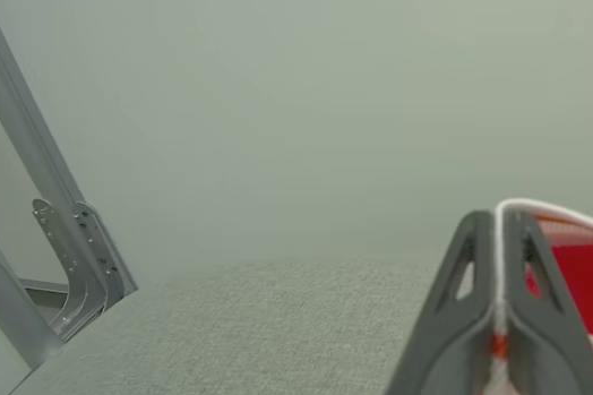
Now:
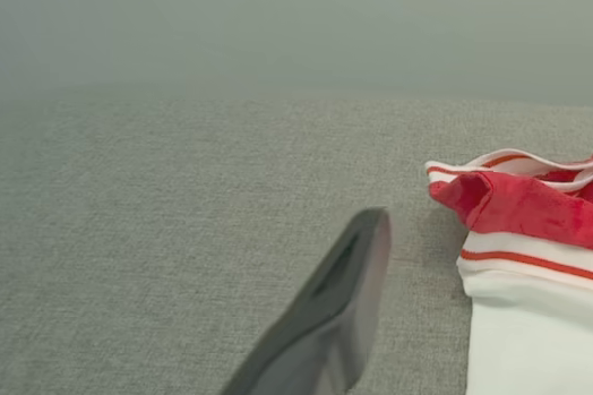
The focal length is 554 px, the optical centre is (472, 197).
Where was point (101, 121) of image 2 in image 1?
[213, 349]
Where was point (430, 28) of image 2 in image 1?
[560, 138]
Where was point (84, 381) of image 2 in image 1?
out of view
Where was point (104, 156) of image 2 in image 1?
out of view
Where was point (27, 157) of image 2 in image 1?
out of view
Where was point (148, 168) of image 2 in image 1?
out of view
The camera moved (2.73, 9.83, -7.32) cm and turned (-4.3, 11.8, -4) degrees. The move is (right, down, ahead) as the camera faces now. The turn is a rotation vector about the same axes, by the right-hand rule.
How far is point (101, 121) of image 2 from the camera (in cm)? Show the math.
Same point in image 1: (213, 349)
Lens distortion: small
Corrected for the turn = (213, 349) rotated by (4.3, -11.8, 4) degrees = (53, 297)
Parallax in y = 297 - 121 = 176 px
Pixels from centre = 297 - 197 = 100 px
Depth = (focal length · move down - pixels from centre · move ahead) / parallax = (554 · 9.83 - 100 · (-7.32)) / 176 = (5445.82 - (-732)) / 176 = 6177.82 / 176 = 35.1 cm
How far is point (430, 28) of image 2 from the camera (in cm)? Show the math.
Same point in image 1: (560, 138)
Lens distortion: small
Corrected for the turn = (560, 138) rotated by (4.3, -11.8, 4) degrees = (451, 99)
Parallax in y = 99 - 28 = 71 px
Pixels from centre = 99 - 197 = -98 px
Depth = (focal length · move down - pixels from centre · move ahead) / parallax = (554 · 9.83 - (-98) · (-7.32)) / 71 = (5445.82 - 717.36) / 71 = 4728.46 / 71 = 66.6 cm
